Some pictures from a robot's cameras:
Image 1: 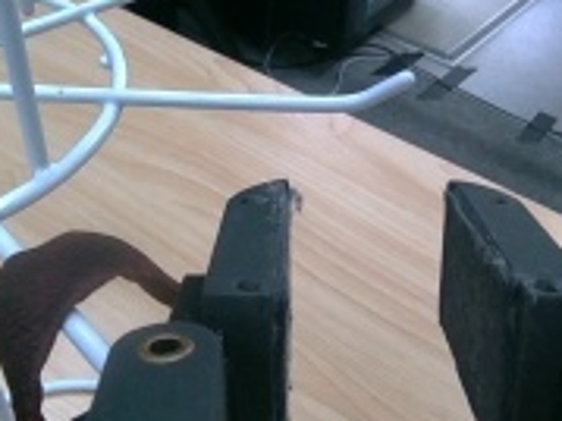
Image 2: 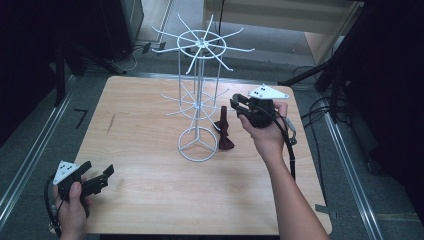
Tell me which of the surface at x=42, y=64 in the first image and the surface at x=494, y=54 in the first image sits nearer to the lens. The surface at x=42, y=64 in the first image
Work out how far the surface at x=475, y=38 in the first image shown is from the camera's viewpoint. 1.89 meters
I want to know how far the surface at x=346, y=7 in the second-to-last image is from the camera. 1.59 meters
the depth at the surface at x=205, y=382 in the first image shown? 0.07 meters
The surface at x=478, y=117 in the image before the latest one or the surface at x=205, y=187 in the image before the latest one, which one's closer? The surface at x=205, y=187 in the image before the latest one
